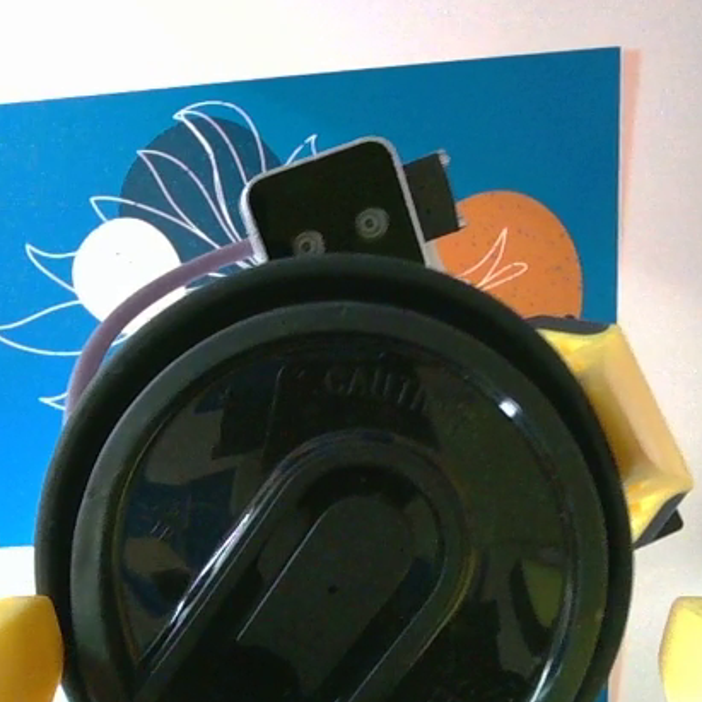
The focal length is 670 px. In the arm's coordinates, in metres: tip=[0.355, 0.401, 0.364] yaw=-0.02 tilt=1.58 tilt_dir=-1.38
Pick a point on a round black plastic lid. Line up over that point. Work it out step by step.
Round black plastic lid: at (339, 542)
Going straight down, the gripper lands at: (601, 622)
Error right in the picture ~ -0.020 m
Error up in the picture ~ 0.001 m
Picture right, in the arm's axes = (cos(yaw), sin(yaw)) = (cos(-0.02), sin(-0.02)) = (1.000, -0.020)
Picture up, in the arm's axes = (-sin(yaw), cos(yaw)) = (0.020, 1.000)
Move = error right * picture right + error up * picture up = -0.020 * (1.000, -0.020) + 0.001 * (0.020, 1.000) = (-0.020, 0.001) m
Goal = tip + move = (0.355, 0.401) + (-0.020, 0.001) = (0.335, 0.402) m
Distance to move = sqrt((-0.020)**2 + 0.001**2) = 0.02002 m
Lined up already (within 0.02 m)? 0.02002 >= 0.02, so no
